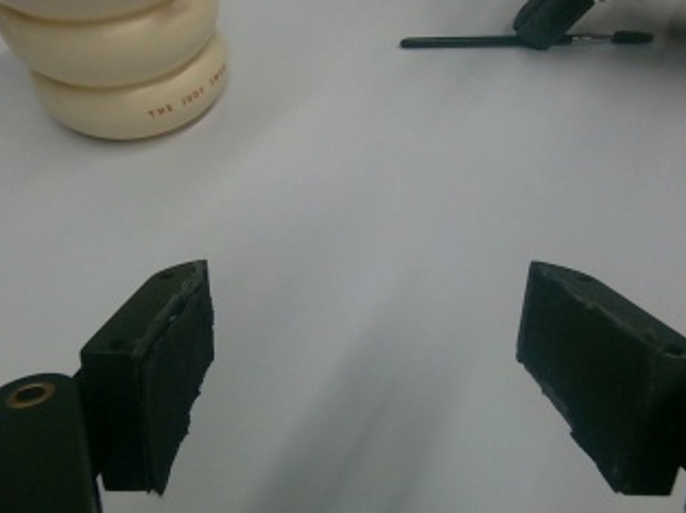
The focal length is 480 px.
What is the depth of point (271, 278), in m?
0.209
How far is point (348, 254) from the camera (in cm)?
21.7
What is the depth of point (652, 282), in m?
0.214
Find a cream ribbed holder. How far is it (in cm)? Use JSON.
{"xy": [123, 57], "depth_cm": 20.9}
